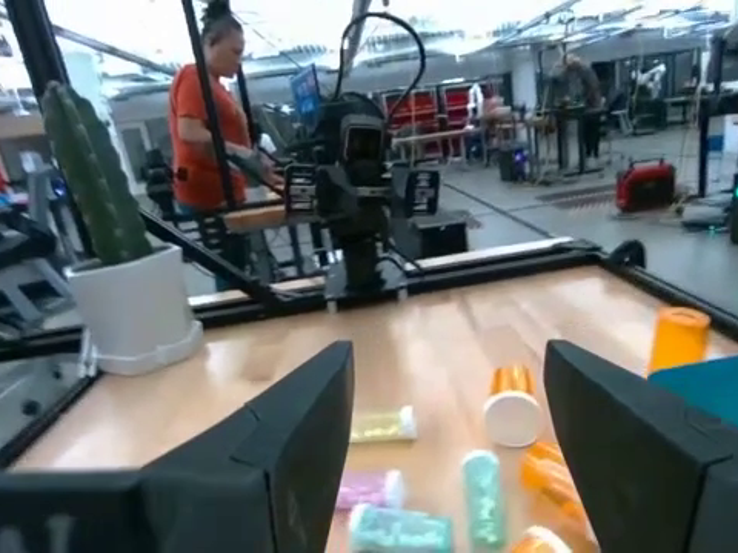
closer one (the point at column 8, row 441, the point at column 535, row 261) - The point at column 8, row 441.
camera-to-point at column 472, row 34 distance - 517.1 cm.
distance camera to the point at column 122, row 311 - 64.1 cm.
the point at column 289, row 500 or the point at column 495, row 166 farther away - The point at column 495, row 166.
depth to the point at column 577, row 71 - 514.4 cm.
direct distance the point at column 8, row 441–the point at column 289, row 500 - 59.2 cm.
